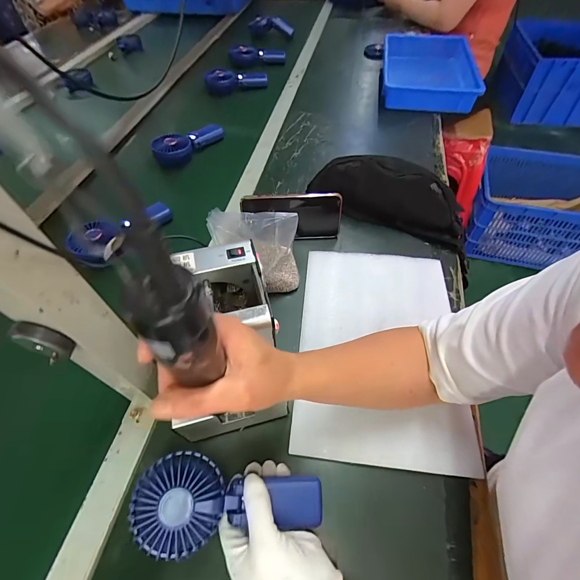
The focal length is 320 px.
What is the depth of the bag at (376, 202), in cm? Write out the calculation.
Edge pixels: (308, 184), (463, 237)
True span ≈ 31.1 cm
Span in the image = √((463 - 308)² + (237 - 184)²) = 164 px
Depth = focal length × true span / span in the image = 320 × 31.1 / 164 = 60.7 cm
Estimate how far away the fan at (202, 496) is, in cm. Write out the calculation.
Edge pixels: (129, 523), (319, 479)
True span ≈ 19.4 cm
Span in the image = √((319 - 129)² + (523 - 479)²) = 195 px
Depth = focal length × true span / span in the image = 320 × 19.4 / 195 = 31.8 cm
